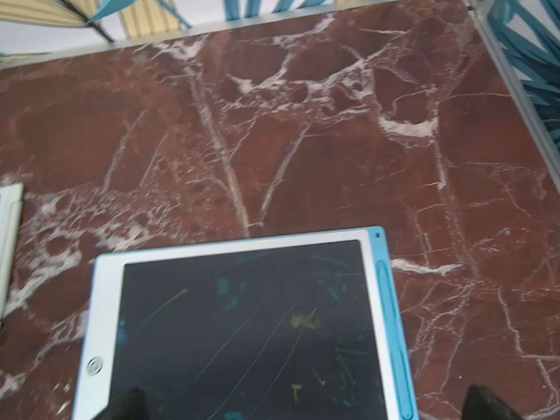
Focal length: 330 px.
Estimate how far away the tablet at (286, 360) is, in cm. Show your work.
Actual size ≈ 28.6 cm
Endpoints: (78, 381), (406, 348)
Size in pixels = √((406 - 78)² + (381 - 348)²) = 330 px
Distance from the camera = focal length · actual size / size in pixels = 330 · 28.6 / 330 = 28.6 cm
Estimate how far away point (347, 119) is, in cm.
37.4
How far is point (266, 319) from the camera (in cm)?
29.5
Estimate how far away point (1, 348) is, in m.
0.30
